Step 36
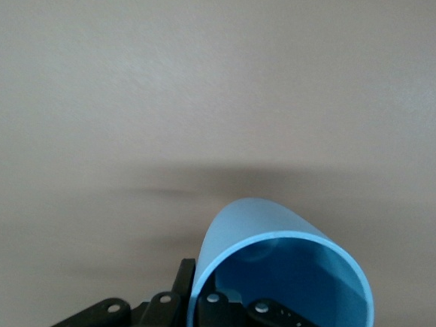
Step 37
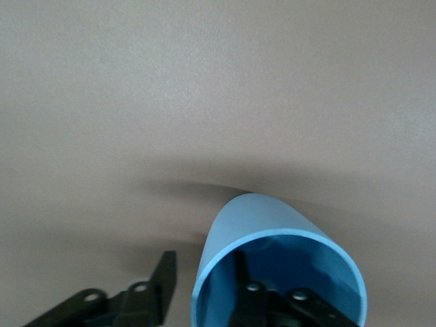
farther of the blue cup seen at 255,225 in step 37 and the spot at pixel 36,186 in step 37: the spot at pixel 36,186 in step 37
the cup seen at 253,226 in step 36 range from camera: 13.4 cm
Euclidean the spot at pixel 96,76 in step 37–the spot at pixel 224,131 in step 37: 10.5 cm
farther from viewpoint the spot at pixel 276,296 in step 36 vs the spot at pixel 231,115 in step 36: the spot at pixel 231,115 in step 36
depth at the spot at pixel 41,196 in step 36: 26.9 cm
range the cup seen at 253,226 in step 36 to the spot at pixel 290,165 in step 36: 15.3 cm
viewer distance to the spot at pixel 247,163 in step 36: 27.3 cm
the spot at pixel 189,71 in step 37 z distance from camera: 19.6 cm
